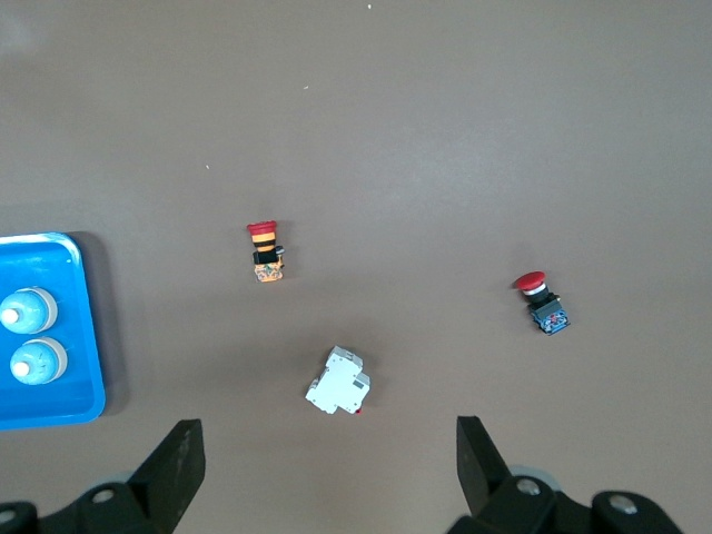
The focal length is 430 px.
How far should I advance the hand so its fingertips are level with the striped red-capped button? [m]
0.398m

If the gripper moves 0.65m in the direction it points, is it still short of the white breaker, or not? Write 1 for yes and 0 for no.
0

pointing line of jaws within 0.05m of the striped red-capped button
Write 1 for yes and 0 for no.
0

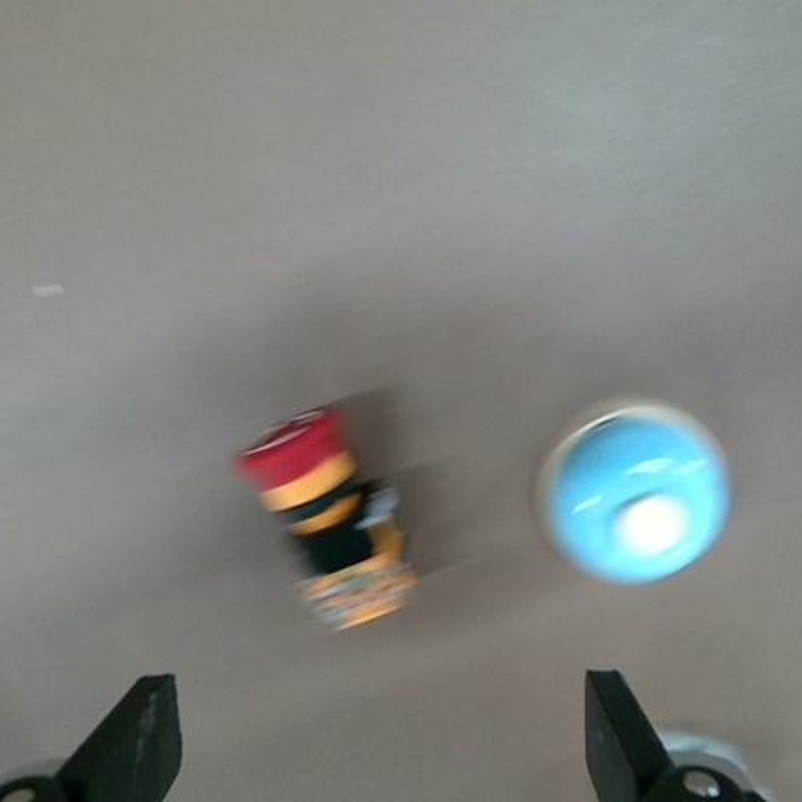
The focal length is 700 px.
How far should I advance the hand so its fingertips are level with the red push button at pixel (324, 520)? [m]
0.090m

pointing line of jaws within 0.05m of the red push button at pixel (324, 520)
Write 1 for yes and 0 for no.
1

